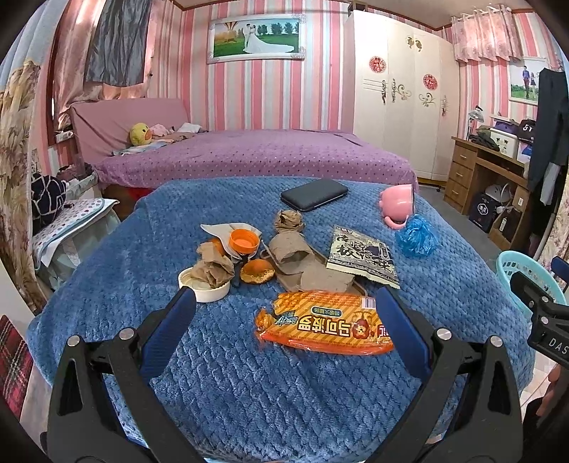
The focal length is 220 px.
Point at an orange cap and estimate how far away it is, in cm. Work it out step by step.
Pixel: (243, 240)
Opposite edges: (229, 238), (258, 246)
Apparent size = √((258 - 229)² + (246 - 238)²) = 30 px
Physical size ≈ 4.0 cm
Distance = focal length × physical size / apparent size = 220 × 4.0 / 30 = 29.3 cm
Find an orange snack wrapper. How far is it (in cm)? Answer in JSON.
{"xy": [325, 328], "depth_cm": 19.2}
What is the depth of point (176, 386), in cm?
13.6
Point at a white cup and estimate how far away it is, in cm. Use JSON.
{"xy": [205, 289], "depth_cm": 23.3}
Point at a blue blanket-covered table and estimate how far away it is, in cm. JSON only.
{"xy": [249, 385], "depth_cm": 14.9}
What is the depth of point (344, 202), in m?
0.481
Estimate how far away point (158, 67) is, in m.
1.830
